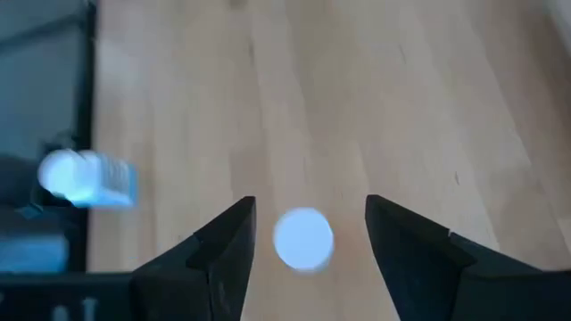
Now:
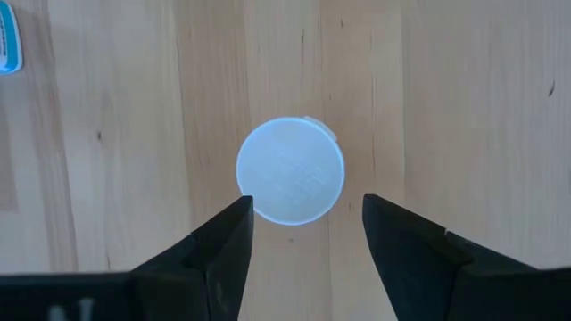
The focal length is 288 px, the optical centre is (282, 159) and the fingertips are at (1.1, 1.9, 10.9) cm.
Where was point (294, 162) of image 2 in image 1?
[304, 235]
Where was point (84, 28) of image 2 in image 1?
[175, 172]
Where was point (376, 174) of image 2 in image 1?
[355, 245]
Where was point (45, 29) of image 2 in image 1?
[152, 179]
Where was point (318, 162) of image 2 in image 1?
[316, 234]
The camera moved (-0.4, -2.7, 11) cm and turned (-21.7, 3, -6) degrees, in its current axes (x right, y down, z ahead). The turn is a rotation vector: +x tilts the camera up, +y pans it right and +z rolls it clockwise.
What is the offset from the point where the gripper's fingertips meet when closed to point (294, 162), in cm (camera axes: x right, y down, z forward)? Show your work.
Same point in image 1: (304, 235)
Lens distortion: small
Without the rotation = (304, 235) rotated by (21.7, -3, 6) degrees = (286, 125)
Shift in y = 125 - 162 = -37 px
Pixels from centre = 125 - 159 = -34 px
Depth = (focal length × move down - pixels from centre × move ahead) / shift = (288 × (-2.7) - (-34) × 11) / (-37) = (-777.6 - (-374)) / (-37) = -403.6 / (-37) = 10.9 cm
Right of the camera = (x - centre x) × depth / focal length = (294 - 282) × 10.9 / 288 = 0.5 cm
Down from the camera = (y - centre y) × depth / focal length = (162 - 159) × 10.9 / 288 = 0.1 cm
Offset = (right, down, depth) - fingertips = (0.5, 0.1, 10.9) - (1.1, 1.9, 10.9) = (-0.6, -1.8, 0.0) cm
Between the fingers? maybe
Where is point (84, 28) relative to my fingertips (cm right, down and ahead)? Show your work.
Same point in image 1: (175, 172)
Lens distortion: small
Without the rotation = (175, 172) rotated by (21.7, -3, 6) degrees = (155, 45)
Shift in x = 155 - 84 = 71 px
Pixels from centre = 155 - 282 = -127 px
Depth = (focal length × move right - pixels from centre × move ahead) / shift = (288 × (-0.4) - (-127) × 11) / 71 = (-115.2 - (-1397)) / 71 = 1281.8 / 71 = 18.1 cm
Right of the camera ≈ -12.7 cm
Down from the camera ≈ -8.4 cm
Offset = (right, down, depth) - fingertips = (-12.7, -8.4, 18.1) - (1.1, 1.9, 10.9) = (-13.8, -10.3, 7.2) cm
Between the fingers? no
